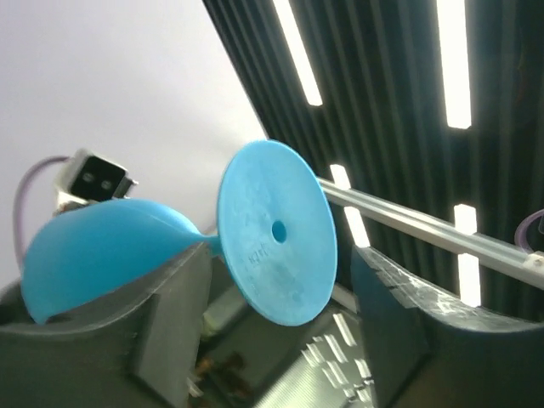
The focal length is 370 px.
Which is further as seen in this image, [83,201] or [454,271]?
[454,271]

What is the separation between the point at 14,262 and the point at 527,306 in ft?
9.113

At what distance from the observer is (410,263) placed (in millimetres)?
3062

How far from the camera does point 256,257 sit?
0.467ft

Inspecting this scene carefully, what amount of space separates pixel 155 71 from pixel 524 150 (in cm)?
176.9

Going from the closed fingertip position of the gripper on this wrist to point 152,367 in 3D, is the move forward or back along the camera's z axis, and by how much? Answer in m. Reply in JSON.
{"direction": "back", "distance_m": 0.062}

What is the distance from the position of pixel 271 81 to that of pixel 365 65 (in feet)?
3.231

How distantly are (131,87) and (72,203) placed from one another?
43.5 centimetres

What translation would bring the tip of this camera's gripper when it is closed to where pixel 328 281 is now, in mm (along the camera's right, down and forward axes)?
(22, 15, 8)

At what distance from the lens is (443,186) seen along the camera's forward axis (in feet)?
7.376

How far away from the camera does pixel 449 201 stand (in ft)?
7.469

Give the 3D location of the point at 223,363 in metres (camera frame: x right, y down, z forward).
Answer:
(-0.557, 1.864, 4.301)

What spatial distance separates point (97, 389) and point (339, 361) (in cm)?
443.0

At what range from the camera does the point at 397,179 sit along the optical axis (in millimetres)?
2482

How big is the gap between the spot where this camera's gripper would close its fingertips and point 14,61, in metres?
0.627

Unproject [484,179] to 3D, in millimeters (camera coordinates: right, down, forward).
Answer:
(1187, -135, 1992)

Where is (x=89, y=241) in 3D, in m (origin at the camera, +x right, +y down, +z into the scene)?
(-0.086, 0.018, 0.176)

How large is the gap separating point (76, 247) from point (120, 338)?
0.122 m

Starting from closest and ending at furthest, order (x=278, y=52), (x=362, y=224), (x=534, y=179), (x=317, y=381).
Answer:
(x=534, y=179)
(x=278, y=52)
(x=362, y=224)
(x=317, y=381)

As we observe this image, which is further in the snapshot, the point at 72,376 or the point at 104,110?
the point at 104,110

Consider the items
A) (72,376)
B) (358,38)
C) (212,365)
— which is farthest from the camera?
(212,365)

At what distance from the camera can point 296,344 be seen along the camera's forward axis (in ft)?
14.075

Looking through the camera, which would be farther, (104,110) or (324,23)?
(324,23)

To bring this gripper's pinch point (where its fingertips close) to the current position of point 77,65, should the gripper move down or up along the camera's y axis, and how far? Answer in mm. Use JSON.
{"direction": "up", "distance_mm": 250}

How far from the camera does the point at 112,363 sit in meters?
0.067

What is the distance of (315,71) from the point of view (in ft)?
7.922

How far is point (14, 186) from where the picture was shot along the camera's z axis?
62.5 cm
